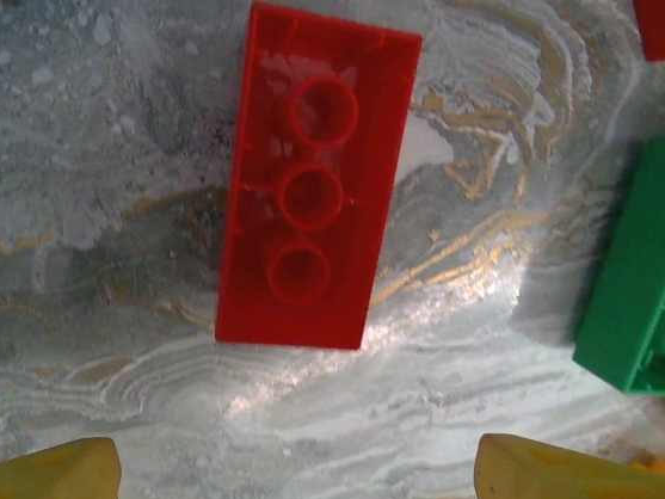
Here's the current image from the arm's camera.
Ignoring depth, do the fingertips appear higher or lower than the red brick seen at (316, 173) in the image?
lower
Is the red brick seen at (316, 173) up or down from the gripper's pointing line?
up
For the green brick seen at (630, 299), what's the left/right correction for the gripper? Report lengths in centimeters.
right: 8.6 cm
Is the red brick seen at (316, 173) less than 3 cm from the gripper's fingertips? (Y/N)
N
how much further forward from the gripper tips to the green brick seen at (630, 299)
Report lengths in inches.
1.5 in
